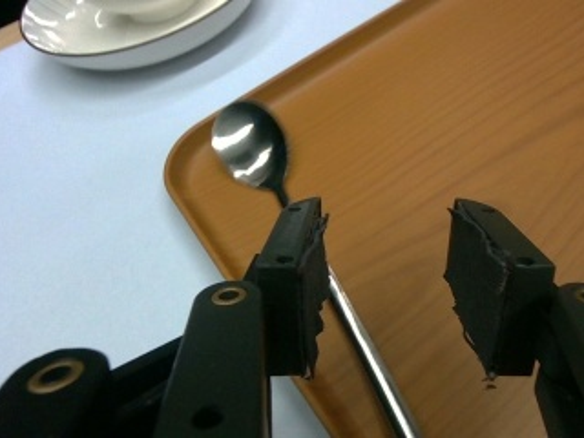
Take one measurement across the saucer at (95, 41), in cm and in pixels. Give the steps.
Physical size ~ 13.5 cm
Edge pixels: (22, 35), (214, 35)
Size in pixels = 214 - 22 = 192 px
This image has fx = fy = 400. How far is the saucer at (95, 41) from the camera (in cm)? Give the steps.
Depth = focal length * physical size / size in pixels = 400 * 13.5 / 192 = 28.1 cm
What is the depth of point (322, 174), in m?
0.204
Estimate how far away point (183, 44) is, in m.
0.254
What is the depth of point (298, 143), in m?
0.218
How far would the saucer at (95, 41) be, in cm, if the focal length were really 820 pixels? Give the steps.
Depth = focal length * physical size / size in pixels = 820 * 13.5 / 192 = 57.7 cm
